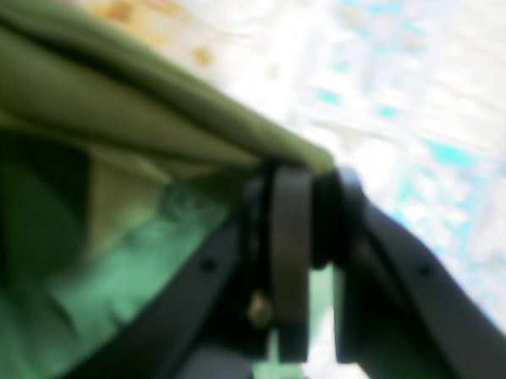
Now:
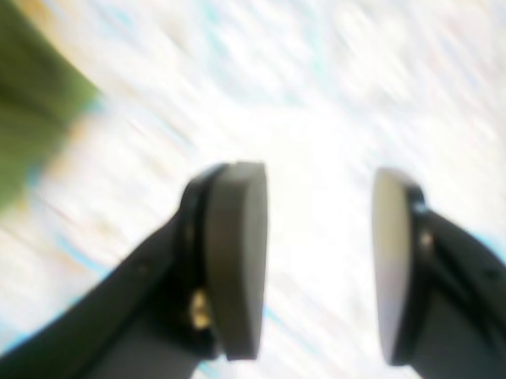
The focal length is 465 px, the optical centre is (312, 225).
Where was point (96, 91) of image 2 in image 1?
out of view
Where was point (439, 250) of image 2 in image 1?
on the gripper
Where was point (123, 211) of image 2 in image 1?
out of view
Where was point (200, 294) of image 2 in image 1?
on the gripper
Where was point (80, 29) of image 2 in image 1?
out of view
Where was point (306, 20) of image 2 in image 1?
out of view
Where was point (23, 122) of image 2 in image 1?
out of view
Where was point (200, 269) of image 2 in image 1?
on the gripper
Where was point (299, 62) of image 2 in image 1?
out of view
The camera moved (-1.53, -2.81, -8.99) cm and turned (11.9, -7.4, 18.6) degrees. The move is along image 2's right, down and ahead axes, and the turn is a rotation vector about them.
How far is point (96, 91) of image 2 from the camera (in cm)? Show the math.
Match in image 1: out of view, so can't triangulate
Depth by eye ≈ 24.2 cm
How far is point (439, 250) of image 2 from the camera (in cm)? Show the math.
Match in image 1: it moves with the camera, so can't triangulate
Depth by eye ≈ 8.7 cm
